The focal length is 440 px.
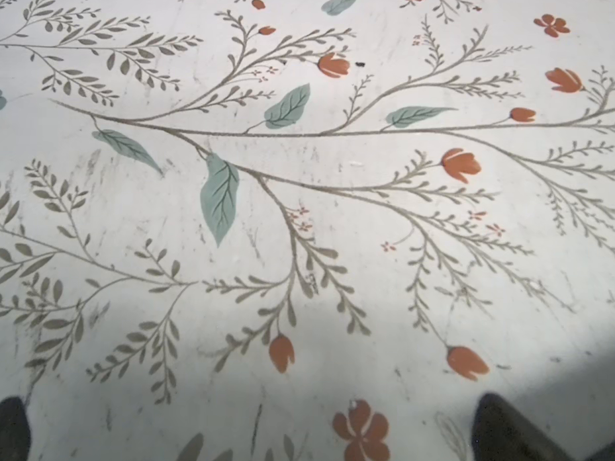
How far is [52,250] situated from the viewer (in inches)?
6.27

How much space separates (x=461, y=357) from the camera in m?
0.154

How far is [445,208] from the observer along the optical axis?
7.08 inches

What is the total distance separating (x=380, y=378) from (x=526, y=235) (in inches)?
2.99

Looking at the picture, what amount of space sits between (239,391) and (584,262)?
0.126 m

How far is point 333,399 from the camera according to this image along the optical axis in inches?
5.68

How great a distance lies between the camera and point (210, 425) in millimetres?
138

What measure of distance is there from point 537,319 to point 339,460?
7.8cm

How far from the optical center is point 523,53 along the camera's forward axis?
8.93 inches

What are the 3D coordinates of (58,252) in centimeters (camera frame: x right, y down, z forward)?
(-9.4, 0.8, 15.9)

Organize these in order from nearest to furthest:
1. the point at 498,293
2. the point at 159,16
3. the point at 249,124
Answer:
the point at 498,293 → the point at 249,124 → the point at 159,16

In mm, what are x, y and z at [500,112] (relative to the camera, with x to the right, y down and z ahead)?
(84, -51, 206)

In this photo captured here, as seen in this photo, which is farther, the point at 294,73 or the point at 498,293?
the point at 294,73

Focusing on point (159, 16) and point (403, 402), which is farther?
point (159, 16)

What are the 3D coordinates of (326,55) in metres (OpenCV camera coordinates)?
(0.009, -0.083, 0.220)

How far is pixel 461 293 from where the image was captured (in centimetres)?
16.4

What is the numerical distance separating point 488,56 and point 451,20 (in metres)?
0.030

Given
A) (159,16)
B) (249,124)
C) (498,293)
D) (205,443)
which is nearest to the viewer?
(205,443)

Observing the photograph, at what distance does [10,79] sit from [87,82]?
0.041 meters

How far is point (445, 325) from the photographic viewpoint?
15.8 cm

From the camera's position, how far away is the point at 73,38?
0.216m

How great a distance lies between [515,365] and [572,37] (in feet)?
0.552

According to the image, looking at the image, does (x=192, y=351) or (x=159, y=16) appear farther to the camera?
(x=159, y=16)
